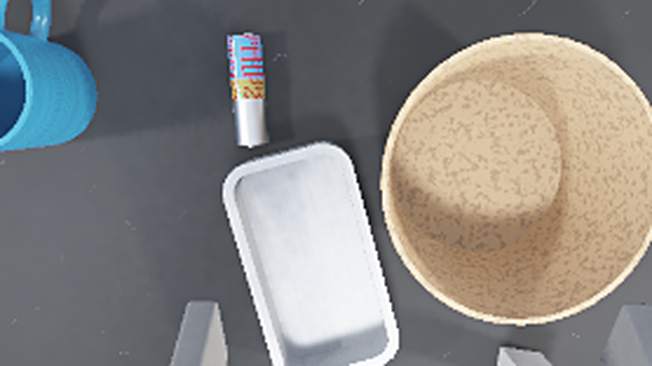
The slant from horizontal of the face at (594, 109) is 82 degrees.
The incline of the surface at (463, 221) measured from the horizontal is 0 degrees.
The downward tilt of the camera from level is 84 degrees.
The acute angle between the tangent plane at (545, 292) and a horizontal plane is 83 degrees.
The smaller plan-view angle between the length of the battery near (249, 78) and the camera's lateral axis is 86 degrees.
